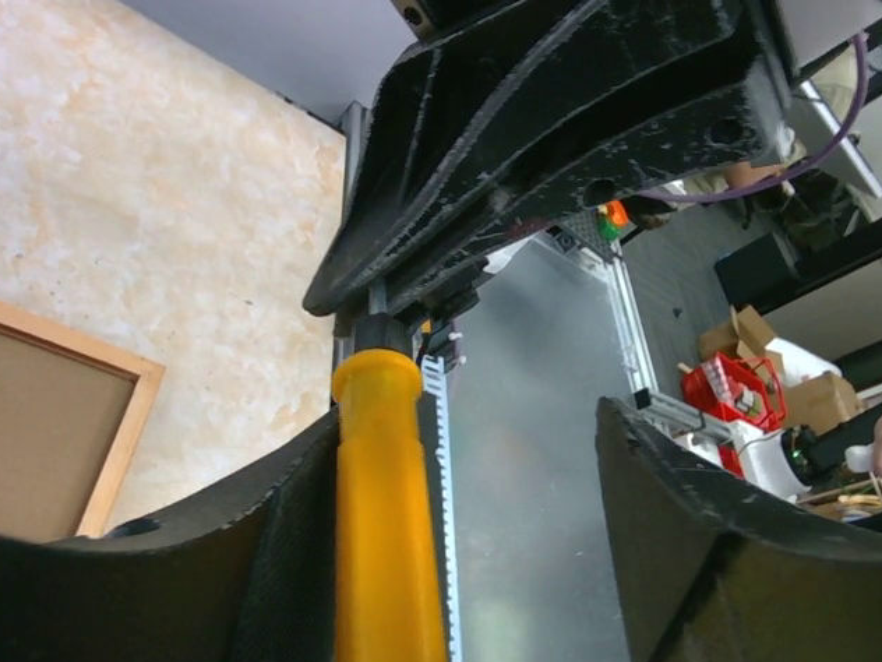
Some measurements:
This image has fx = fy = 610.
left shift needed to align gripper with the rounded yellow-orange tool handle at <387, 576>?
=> Yep.
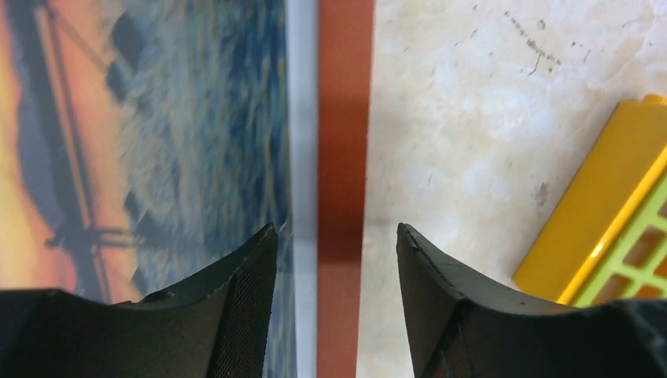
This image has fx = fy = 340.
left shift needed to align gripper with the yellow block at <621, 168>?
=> Nope.
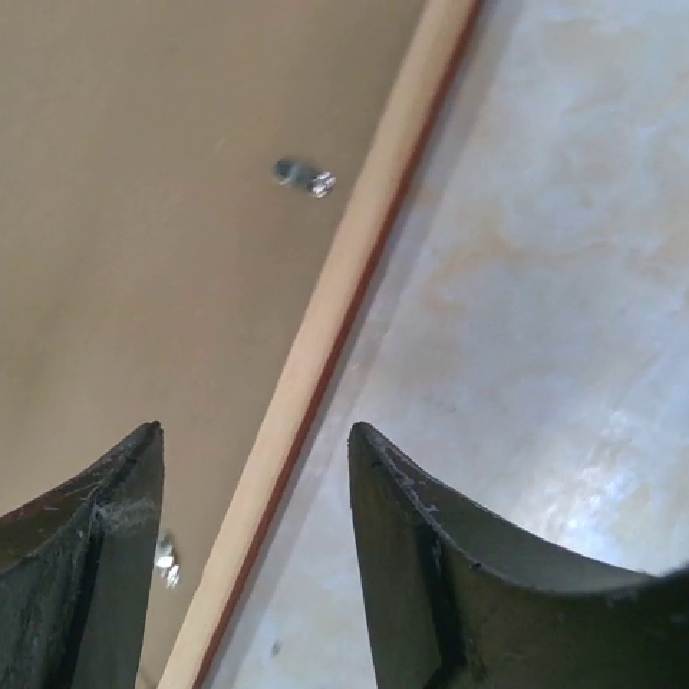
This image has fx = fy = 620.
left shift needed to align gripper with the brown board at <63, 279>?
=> Yep.
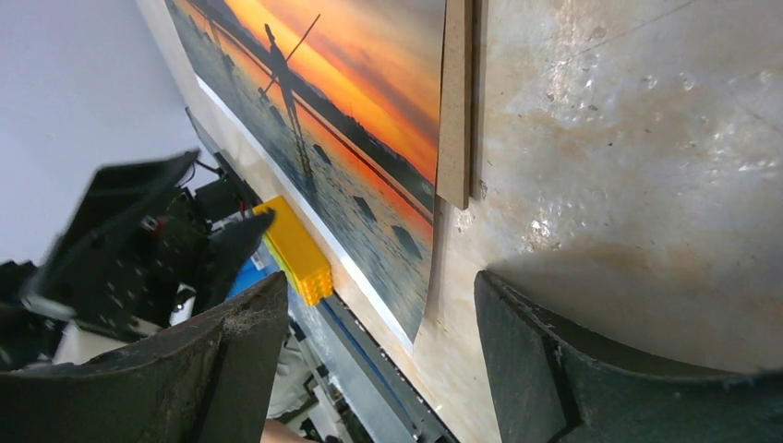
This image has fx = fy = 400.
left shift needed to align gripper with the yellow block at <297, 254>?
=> Yep.
